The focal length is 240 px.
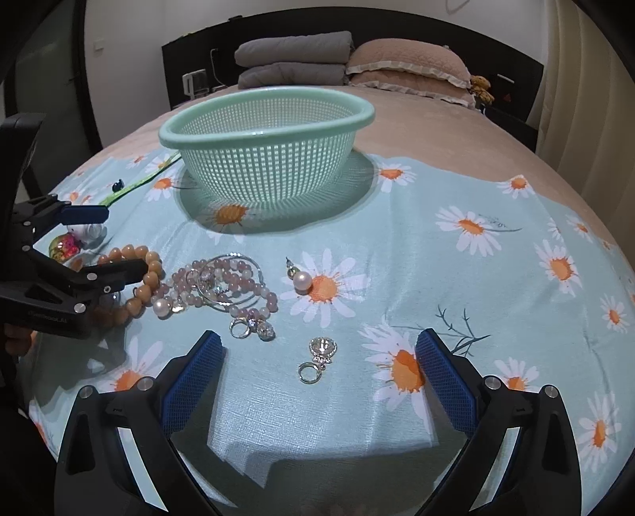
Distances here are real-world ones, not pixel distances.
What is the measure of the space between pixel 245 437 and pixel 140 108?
7.736ft

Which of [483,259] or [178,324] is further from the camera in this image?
[483,259]

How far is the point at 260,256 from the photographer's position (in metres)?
0.168

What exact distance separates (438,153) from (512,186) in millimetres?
122

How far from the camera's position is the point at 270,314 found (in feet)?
0.449

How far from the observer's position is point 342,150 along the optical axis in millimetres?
186

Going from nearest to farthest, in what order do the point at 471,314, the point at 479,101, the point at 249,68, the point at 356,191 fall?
the point at 471,314 → the point at 356,191 → the point at 479,101 → the point at 249,68

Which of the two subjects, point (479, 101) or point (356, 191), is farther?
point (479, 101)

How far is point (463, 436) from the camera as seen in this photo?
0.262ft

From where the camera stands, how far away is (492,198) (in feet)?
0.693

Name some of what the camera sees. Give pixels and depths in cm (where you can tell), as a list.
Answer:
- pearl earring (302, 280): 15.3 cm
- mint green mesh basket (266, 119)
- orange bead bracelet (151, 274)
- shiny ball (64, 246)
- crystal earring (320, 353): 12.0 cm

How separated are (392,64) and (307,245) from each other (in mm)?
1296

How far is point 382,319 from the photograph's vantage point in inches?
5.24

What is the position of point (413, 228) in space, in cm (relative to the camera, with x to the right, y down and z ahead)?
(7.5, -2.8, 17.7)

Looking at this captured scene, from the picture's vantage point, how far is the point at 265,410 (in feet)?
0.318

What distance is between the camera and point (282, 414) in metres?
0.096

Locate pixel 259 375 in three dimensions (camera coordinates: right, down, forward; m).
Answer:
(-0.028, 0.055, 0.110)

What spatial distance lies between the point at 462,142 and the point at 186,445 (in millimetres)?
548
